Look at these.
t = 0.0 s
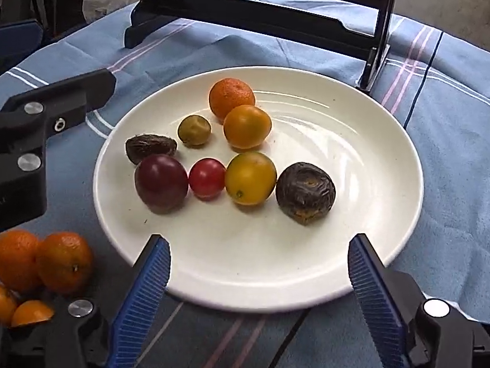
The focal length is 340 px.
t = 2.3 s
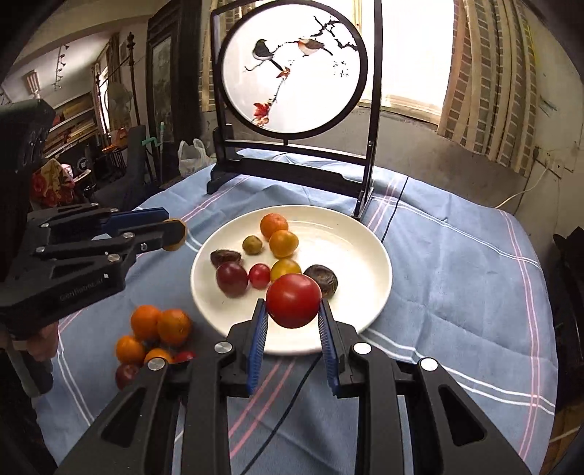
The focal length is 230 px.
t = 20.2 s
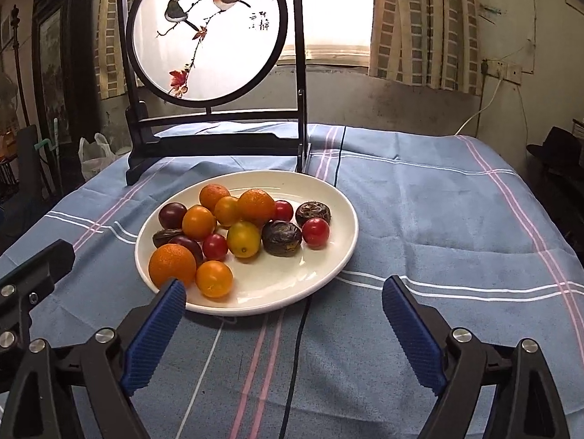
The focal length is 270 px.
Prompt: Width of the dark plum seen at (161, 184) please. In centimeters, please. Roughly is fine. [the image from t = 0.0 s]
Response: 4 cm

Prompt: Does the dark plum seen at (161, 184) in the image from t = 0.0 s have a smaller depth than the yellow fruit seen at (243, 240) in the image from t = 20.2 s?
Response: yes

